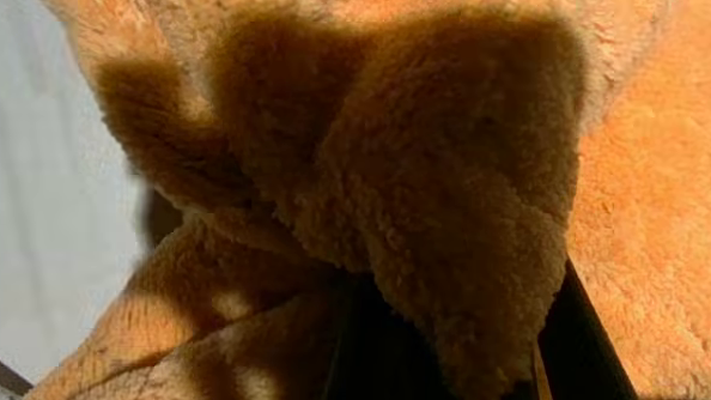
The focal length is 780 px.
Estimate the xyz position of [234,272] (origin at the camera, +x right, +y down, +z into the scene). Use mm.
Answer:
(-20, 12, 128)

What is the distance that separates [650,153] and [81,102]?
98 millimetres

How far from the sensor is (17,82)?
14.1 centimetres

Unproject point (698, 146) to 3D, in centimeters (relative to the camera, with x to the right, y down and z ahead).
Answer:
(5.5, -0.9, 12.4)

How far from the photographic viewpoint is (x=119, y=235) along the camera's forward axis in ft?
0.466

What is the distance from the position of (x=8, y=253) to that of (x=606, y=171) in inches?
4.14

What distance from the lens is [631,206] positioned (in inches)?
4.90

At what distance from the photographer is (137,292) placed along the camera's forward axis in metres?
0.133

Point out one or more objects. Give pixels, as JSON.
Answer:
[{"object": "cloth", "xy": [443, 152]}]

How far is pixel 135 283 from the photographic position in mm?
134

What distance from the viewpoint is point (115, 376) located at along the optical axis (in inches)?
5.00

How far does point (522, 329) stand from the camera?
9.1 cm

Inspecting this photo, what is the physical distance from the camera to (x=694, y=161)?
124 millimetres
